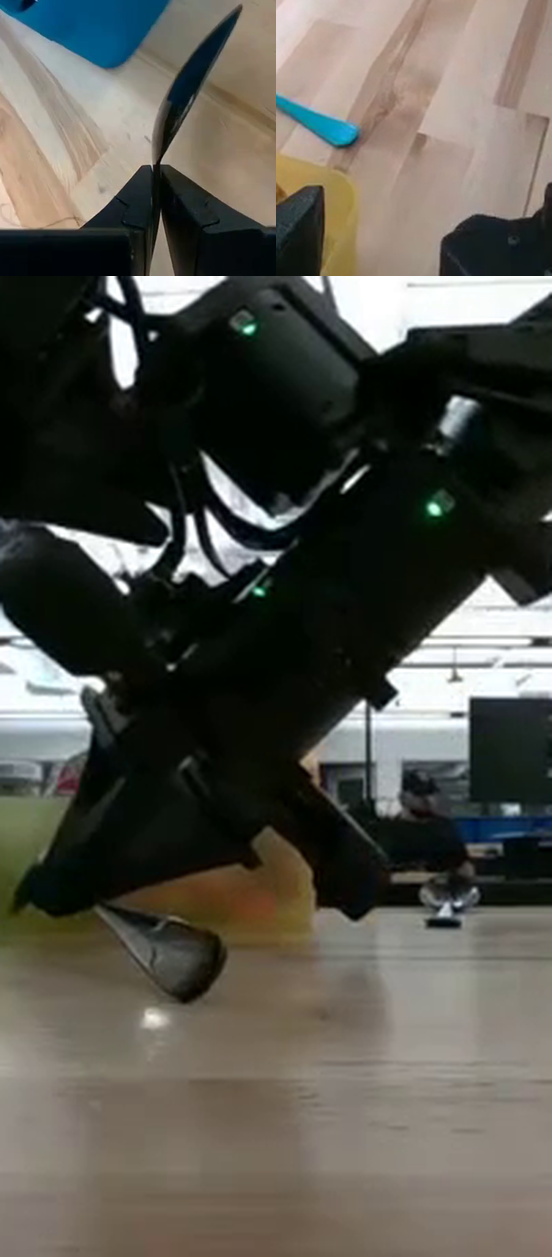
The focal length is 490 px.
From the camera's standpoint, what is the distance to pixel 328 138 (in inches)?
13.97

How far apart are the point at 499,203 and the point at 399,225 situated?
66 millimetres

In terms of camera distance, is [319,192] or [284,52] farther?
[284,52]

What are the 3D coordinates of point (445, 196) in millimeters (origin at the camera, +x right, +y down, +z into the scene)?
(20, 38, 327)

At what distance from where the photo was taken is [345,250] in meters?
0.257

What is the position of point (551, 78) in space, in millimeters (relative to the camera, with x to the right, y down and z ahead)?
(107, -47, 390)

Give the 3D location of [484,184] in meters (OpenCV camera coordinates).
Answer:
(0.047, 0.031, 0.332)

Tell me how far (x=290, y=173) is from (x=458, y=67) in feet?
0.605

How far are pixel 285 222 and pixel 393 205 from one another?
0.791 ft

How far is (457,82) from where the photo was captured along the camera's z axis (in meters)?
0.391

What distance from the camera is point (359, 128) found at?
1.198 feet

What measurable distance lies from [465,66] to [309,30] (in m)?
0.144

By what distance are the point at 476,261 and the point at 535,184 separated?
0.194 metres

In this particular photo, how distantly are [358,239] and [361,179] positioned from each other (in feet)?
0.144

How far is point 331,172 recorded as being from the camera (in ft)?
0.848

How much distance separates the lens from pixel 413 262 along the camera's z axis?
0.299 meters

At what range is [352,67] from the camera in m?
0.405

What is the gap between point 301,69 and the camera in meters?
0.407

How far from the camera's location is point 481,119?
0.367 m
